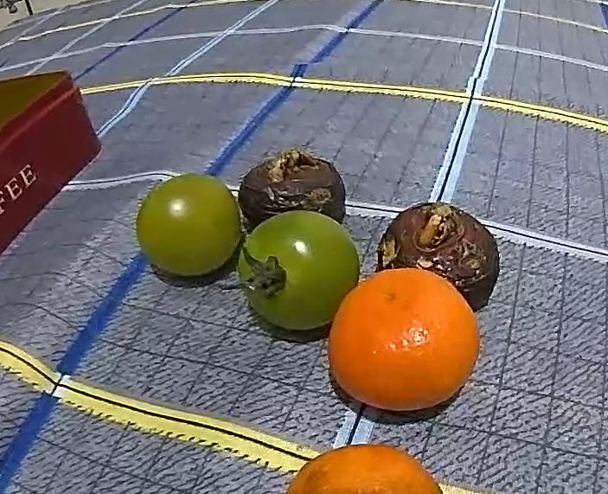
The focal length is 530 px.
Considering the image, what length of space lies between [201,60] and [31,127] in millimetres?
165

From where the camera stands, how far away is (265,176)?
0.641ft

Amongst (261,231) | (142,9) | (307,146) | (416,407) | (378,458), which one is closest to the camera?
(378,458)

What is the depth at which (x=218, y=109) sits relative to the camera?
0.983 ft

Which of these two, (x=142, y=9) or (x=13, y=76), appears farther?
(x=142, y=9)

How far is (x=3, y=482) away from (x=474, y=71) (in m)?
0.321

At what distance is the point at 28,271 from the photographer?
21.6 cm

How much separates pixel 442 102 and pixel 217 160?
123mm

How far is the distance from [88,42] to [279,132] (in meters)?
0.350

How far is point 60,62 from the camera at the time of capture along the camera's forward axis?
46.2cm

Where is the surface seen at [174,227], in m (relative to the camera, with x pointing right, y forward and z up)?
(-0.044, 0.178, 0.008)

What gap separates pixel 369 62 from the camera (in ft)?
1.081

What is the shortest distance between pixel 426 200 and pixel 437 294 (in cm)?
8.9

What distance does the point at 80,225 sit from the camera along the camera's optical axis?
0.764 feet

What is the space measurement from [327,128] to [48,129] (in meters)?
0.143

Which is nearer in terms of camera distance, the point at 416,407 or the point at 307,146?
the point at 416,407

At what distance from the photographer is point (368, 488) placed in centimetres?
9.8

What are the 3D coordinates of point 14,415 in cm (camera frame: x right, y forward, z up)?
(-10.1, 15.7, -5.1)

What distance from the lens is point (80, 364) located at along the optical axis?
0.170m

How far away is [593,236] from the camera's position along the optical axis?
0.188 meters

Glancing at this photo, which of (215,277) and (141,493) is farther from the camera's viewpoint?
(215,277)

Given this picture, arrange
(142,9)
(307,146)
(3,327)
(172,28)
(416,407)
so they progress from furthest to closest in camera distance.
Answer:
(142,9) → (172,28) → (307,146) → (3,327) → (416,407)

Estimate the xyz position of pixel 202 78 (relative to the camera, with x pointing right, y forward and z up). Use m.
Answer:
(-0.068, 0.342, 0.115)
